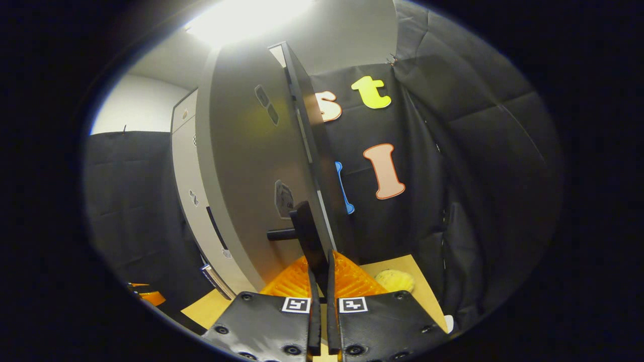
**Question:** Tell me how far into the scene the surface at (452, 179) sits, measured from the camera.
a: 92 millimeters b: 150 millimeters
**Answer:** b

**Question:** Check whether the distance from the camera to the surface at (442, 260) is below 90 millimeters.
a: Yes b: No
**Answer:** b

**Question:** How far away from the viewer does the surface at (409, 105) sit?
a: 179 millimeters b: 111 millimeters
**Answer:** a

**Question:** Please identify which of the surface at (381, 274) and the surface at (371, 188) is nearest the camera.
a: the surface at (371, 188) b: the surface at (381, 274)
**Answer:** b

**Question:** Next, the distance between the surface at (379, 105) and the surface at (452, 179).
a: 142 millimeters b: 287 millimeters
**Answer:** a

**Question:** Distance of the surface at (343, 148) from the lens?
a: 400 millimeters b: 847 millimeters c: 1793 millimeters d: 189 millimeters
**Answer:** d

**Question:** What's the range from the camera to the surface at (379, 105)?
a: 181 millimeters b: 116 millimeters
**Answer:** a

